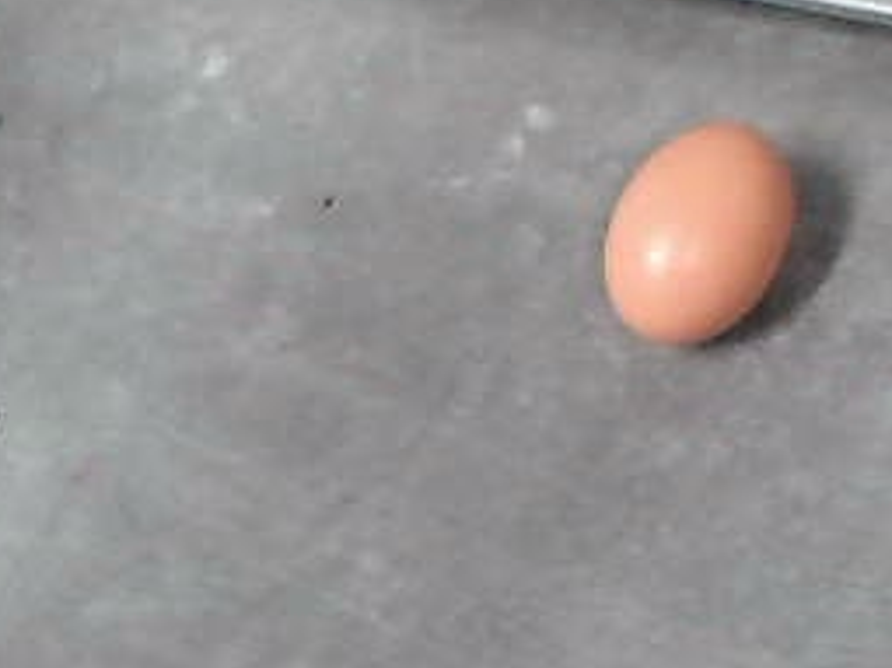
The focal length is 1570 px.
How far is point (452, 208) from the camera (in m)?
0.456
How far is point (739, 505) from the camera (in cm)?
38.0
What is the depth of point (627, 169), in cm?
44.0
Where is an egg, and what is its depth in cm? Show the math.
Location: (708, 211)
Edge pixels: (647, 338), (750, 132)
Apparent size = sqrt((750 - 647)^2 + (338 - 132)^2) = 230 px
Physical size ≈ 5.6 cm
Depth = focal length * physical size / apparent size = 1570 * 5.6 / 230 = 38.2 cm
